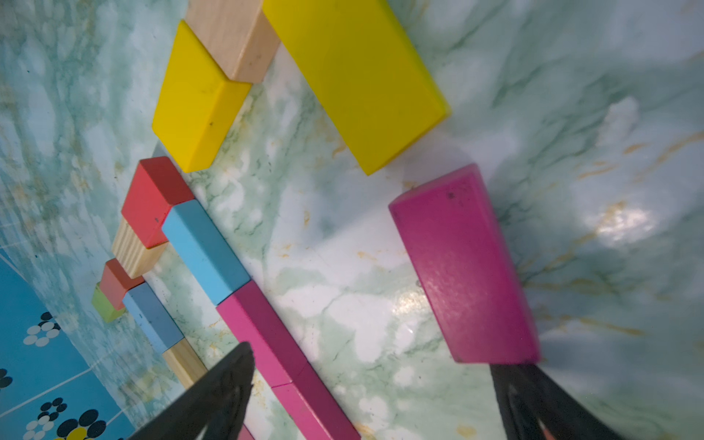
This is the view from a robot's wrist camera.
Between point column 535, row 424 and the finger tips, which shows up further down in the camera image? point column 535, row 424
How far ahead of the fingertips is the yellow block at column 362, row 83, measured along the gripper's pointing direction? about 1.7 centimetres
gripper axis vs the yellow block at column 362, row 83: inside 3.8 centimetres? no
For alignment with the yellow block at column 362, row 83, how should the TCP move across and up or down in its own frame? 0.2 centimetres left / 8.8 centimetres up
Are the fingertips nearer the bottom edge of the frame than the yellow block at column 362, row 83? yes
